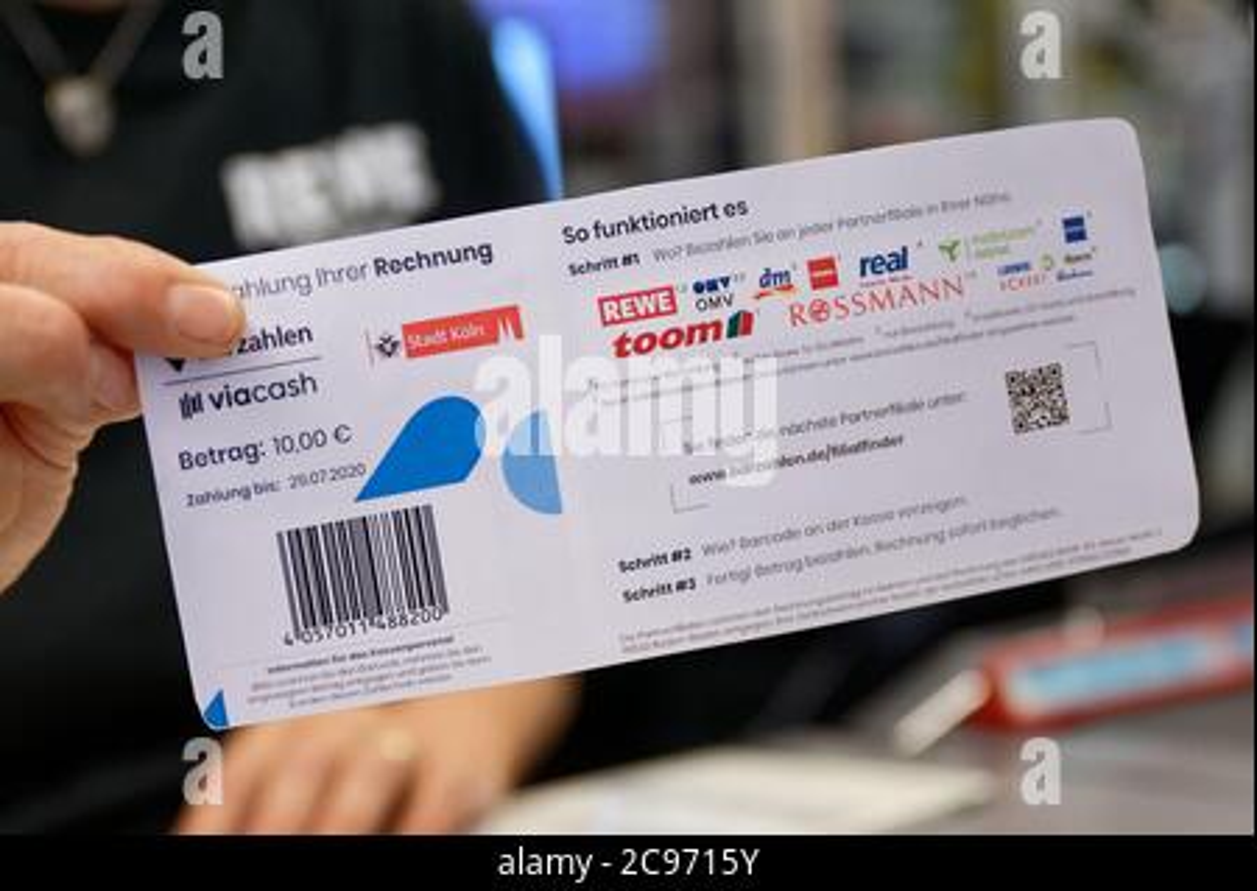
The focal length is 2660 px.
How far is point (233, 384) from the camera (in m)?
0.56
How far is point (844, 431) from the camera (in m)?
0.57
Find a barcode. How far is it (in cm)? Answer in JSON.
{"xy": [364, 571], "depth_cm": 56.5}
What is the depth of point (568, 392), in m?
0.56
